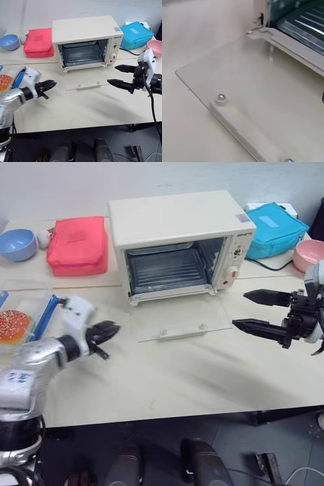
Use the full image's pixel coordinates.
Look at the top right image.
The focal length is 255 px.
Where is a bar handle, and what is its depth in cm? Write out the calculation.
Location: (252, 143)
Edges: (247, 150), (263, 133)
Size in the image = sqrt((263 - 247)^2 + (150 - 133)^2) = 23 px
Real size: about 2.3 cm
Distance = focal length * real size / size in the image = 255 * 2.3 / 23 = 25.5 cm
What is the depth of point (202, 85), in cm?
33.2
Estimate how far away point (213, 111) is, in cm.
28.7
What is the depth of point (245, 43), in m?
0.388
